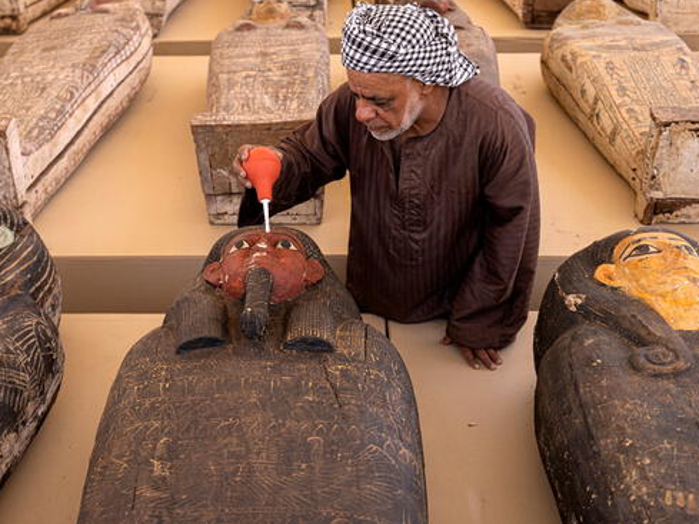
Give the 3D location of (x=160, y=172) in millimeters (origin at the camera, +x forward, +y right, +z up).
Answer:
(3551, -850, 406)

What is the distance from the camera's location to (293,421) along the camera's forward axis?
170 cm

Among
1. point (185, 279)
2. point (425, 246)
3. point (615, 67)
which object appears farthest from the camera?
point (615, 67)

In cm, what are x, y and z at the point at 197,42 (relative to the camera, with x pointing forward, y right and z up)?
(475, -91, 132)

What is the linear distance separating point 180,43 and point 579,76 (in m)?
2.36

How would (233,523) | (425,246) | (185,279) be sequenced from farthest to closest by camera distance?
(185,279), (425,246), (233,523)

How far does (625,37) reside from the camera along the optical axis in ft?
12.6

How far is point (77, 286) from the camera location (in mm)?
3026

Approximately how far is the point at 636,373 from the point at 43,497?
1506 millimetres

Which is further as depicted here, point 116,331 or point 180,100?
point 180,100

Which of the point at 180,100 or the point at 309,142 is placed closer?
the point at 309,142

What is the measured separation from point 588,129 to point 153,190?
199 cm

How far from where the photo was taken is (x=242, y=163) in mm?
2277

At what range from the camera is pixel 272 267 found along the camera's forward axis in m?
2.07

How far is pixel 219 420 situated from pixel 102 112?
243cm

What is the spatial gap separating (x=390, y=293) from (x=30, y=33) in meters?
2.60

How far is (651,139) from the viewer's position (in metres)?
2.97

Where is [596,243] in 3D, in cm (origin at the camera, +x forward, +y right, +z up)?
(219, 67, 5)

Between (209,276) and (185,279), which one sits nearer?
(209,276)

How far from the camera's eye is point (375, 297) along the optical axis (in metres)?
2.64

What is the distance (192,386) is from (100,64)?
2.36m

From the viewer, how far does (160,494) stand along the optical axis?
155 cm

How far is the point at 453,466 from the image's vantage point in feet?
7.10
